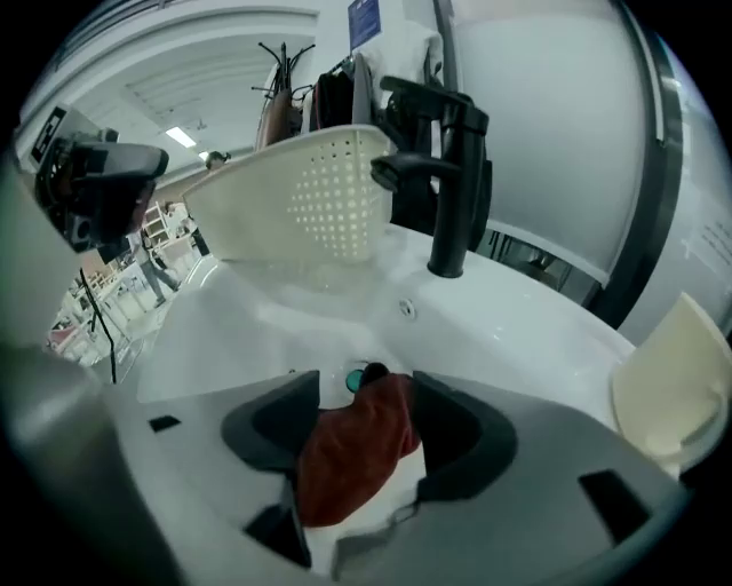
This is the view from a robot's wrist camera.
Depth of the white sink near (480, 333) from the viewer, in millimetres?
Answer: 142 millimeters
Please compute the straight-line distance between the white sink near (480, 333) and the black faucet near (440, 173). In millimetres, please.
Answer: 147 millimeters
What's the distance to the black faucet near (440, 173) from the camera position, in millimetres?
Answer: 123 millimeters
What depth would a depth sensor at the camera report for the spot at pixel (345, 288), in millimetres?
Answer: 304 millimeters
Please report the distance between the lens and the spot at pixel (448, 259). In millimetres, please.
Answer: 186 millimeters
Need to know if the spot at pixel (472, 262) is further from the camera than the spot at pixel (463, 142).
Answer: yes
